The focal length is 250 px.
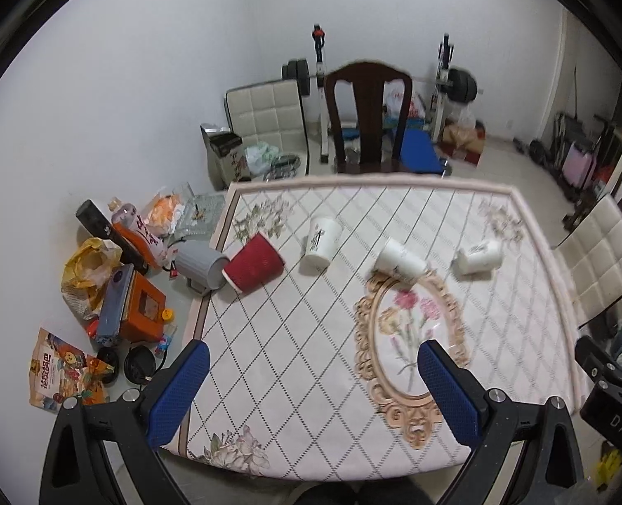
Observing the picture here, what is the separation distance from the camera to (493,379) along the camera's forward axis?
336mm

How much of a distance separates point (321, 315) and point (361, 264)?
13.9cm

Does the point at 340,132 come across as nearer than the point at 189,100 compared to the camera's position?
No

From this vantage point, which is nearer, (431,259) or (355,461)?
(355,461)

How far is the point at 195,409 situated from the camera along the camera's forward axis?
369 mm

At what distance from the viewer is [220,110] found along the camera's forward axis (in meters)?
1.128

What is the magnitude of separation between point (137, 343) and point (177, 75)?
3.095ft

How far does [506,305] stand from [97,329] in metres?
0.847

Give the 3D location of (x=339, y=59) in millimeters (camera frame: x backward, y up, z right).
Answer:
(-1664, 1637, 234)

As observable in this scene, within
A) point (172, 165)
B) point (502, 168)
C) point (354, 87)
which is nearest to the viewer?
point (172, 165)

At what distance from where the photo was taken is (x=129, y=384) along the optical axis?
400 millimetres

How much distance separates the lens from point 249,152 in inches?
46.79

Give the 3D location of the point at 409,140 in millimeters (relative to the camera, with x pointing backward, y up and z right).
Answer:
(-1643, 835, 722)

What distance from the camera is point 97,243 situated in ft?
1.327

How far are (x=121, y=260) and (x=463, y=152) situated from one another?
2398 millimetres

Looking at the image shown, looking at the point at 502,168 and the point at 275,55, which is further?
the point at 502,168

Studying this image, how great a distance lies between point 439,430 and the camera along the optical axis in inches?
12.08

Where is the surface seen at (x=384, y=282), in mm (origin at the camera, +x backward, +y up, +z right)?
(-486, -59, 147)

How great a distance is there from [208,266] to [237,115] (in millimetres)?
1105

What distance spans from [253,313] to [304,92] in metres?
1.783

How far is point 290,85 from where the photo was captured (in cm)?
109.8

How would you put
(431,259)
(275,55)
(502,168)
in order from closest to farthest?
(431,259)
(275,55)
(502,168)

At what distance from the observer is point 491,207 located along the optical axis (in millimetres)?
579
